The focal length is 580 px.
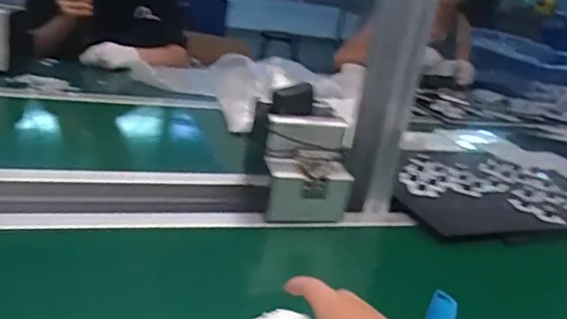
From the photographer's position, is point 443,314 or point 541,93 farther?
point 541,93

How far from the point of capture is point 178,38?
6.408 ft

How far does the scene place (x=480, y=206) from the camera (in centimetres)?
102.6

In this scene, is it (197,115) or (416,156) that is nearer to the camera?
(416,156)

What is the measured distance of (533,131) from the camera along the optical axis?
1.66m

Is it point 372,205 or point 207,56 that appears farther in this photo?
point 207,56

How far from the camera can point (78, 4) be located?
1.49 meters

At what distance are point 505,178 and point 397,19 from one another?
0.48 metres

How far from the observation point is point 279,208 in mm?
855

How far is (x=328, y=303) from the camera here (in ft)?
1.67

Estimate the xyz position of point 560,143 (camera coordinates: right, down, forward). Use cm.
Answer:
(73.4, -4.2, 152.2)

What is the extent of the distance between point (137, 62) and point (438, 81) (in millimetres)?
948

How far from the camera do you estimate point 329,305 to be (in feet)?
1.66

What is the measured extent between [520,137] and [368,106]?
811mm

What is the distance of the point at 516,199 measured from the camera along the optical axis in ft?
3.52

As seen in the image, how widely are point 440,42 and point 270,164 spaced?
146.6 centimetres

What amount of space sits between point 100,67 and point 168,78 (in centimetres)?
24.0

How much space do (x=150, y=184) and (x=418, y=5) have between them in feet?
1.63

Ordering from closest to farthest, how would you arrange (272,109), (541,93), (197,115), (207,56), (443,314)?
(443,314) → (272,109) → (197,115) → (207,56) → (541,93)

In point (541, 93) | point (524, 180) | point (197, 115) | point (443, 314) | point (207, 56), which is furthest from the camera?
point (541, 93)

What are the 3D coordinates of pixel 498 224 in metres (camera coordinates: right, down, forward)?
(0.368, 0.112, 0.984)

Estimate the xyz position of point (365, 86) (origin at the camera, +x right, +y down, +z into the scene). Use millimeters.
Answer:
(140, -124, 981)

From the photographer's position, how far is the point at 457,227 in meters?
0.94
